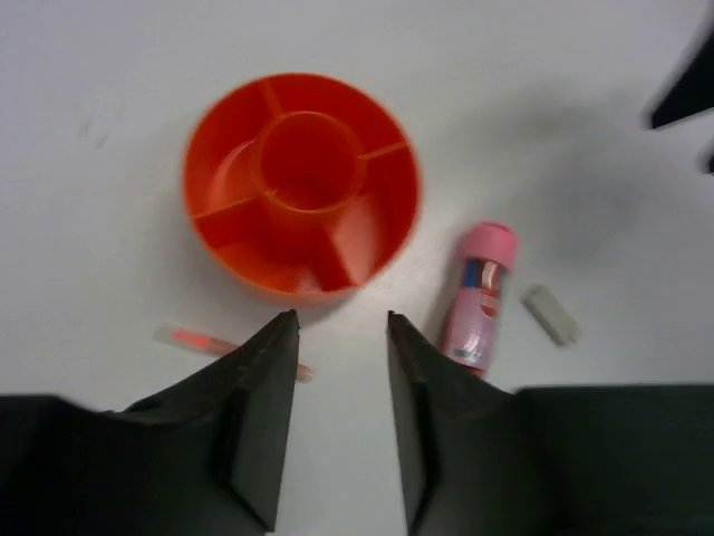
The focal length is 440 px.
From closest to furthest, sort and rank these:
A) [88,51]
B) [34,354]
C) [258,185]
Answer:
[258,185]
[34,354]
[88,51]

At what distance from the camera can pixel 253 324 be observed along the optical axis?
335 millimetres

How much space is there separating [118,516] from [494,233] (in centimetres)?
33.9

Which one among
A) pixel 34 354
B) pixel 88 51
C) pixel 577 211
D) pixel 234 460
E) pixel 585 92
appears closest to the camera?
pixel 234 460

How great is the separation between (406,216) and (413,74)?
0.173 metres

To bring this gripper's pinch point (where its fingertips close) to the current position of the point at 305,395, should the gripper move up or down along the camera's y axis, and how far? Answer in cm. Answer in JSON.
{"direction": "down", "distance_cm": 7.8}

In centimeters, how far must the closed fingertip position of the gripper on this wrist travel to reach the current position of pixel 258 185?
14.0

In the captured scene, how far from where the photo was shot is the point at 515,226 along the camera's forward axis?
396 mm

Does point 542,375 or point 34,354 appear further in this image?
point 542,375

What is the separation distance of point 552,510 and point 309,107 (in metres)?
0.324

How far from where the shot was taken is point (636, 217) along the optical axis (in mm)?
425

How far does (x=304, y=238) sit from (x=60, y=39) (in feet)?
0.888

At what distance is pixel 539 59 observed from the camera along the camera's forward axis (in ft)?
1.451

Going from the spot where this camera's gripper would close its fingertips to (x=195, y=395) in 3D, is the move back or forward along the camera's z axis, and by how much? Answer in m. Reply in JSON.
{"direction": "back", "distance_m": 0.071}

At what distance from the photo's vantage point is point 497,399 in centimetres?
7.7

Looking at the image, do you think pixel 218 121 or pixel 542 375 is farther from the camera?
pixel 542 375

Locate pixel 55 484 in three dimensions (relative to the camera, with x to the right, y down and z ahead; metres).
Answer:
(-0.026, 0.018, 0.037)

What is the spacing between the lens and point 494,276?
34.2cm

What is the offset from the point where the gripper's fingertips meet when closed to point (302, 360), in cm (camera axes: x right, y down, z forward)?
(-3.8, 5.2, 18.7)

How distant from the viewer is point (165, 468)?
0.172ft

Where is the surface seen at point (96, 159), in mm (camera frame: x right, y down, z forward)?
(-206, -85, 337)

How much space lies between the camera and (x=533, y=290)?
0.386 meters

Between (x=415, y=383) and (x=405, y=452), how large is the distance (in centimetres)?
2.1

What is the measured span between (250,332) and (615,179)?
0.375 m

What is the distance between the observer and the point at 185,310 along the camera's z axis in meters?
0.327

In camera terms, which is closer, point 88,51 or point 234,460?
point 234,460

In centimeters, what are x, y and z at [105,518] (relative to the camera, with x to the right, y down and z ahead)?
(-2.6, 2.5, 4.4)
